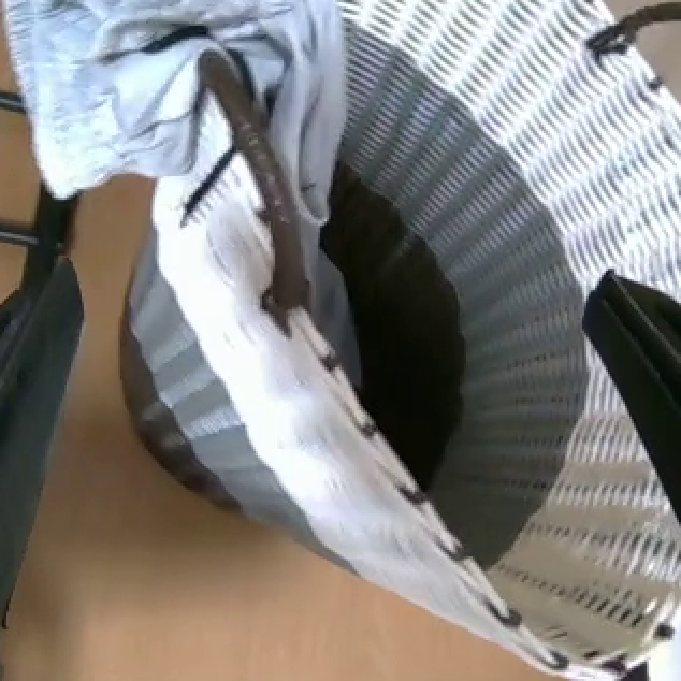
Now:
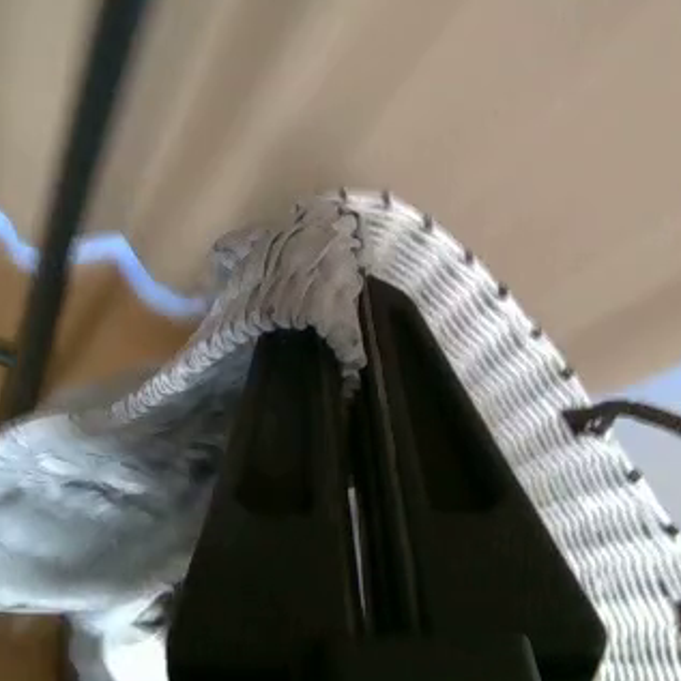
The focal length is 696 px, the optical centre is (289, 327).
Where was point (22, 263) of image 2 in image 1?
hidden
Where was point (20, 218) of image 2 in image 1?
out of view
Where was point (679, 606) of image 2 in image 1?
out of view
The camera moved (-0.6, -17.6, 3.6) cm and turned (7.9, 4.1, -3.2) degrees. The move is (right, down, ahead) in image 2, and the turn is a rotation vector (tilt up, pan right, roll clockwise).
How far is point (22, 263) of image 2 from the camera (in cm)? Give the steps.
Match in image 1: hidden, so can't triangulate
Depth ≈ 77.2 cm
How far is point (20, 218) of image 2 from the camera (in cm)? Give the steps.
Match in image 1: out of view, so can't triangulate
Depth ≈ 77.0 cm
